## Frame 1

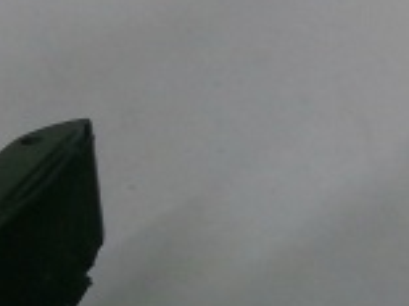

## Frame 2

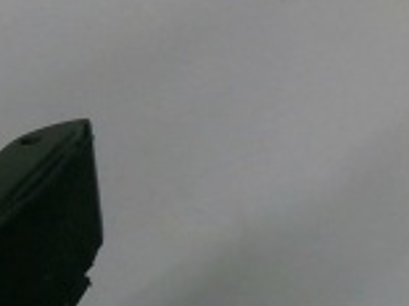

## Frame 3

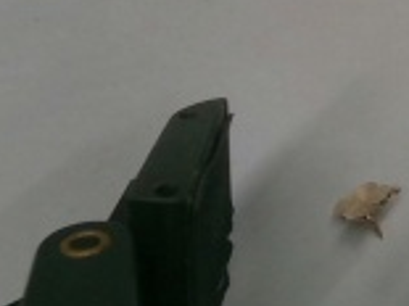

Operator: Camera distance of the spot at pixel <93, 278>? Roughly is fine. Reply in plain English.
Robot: About 0.07 m from the camera.
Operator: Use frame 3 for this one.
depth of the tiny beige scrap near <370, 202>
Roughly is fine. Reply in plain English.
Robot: Around 0.13 m.
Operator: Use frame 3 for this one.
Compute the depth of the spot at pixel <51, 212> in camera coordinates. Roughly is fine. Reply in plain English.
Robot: Depth: 0.13 m.
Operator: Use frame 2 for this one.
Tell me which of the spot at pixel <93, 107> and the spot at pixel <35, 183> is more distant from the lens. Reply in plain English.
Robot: The spot at pixel <93, 107> is further.
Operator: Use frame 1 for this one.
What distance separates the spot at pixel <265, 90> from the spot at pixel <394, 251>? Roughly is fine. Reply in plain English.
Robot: 0.05 m or so.
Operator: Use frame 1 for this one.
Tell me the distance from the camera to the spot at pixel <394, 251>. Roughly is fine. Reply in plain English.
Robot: The camera is 0.12 m from the spot at pixel <394, 251>.
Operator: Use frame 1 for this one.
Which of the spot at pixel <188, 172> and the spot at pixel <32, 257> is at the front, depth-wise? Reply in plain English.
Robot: The spot at pixel <32, 257>.
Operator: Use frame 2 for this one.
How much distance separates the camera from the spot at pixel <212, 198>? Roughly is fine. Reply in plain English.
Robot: Depth: 0.15 m.
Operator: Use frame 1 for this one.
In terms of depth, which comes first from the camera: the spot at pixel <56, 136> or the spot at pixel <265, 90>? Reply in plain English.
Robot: Looks like the spot at pixel <56, 136>.
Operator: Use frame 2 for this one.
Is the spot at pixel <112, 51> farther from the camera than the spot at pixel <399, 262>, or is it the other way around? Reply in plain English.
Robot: The farther one is the spot at pixel <112, 51>.
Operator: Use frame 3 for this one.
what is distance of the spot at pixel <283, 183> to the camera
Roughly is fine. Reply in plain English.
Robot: The camera is 0.13 m from the spot at pixel <283, 183>.
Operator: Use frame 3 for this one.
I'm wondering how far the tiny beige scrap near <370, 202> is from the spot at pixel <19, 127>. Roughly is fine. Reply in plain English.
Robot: About 0.08 m apart.
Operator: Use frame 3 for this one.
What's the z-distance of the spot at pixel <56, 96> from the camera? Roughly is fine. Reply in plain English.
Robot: I'd estimate 0.14 m.
